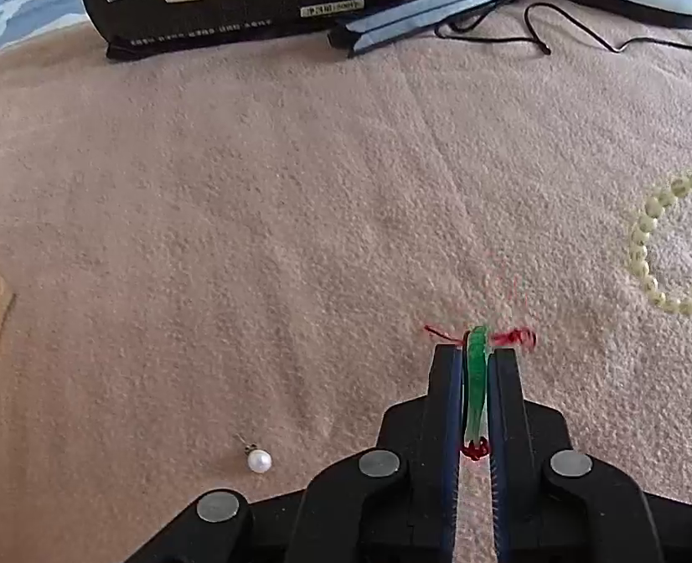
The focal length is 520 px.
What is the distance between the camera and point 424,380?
19.9 cm

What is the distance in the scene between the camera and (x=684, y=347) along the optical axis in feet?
0.64

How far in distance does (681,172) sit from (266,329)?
0.825 feet

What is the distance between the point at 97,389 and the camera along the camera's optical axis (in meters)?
0.20

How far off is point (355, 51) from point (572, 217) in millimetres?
181

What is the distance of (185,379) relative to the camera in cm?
20.2

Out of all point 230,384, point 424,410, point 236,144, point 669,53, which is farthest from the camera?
point 669,53

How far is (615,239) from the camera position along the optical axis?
0.758 feet

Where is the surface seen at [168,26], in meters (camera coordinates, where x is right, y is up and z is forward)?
(-0.137, 0.174, 0.325)

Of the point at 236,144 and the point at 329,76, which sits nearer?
the point at 236,144

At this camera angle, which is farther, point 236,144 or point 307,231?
point 236,144

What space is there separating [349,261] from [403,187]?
0.177ft

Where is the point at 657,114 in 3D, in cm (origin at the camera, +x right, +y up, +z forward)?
(20.9, 11.4, 29.3)

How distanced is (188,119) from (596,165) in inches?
9.64

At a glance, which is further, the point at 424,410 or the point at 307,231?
the point at 307,231

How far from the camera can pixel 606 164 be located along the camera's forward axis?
0.868 ft

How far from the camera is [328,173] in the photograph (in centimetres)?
26.3

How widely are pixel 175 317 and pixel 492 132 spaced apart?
0.20 m

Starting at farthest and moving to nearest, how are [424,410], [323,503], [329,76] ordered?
[329,76]
[424,410]
[323,503]

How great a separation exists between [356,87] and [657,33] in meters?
0.29

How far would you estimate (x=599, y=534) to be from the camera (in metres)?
0.06

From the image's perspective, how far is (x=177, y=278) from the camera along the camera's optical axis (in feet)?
0.76

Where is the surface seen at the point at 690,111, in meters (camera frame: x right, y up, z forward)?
(0.242, 0.121, 0.295)
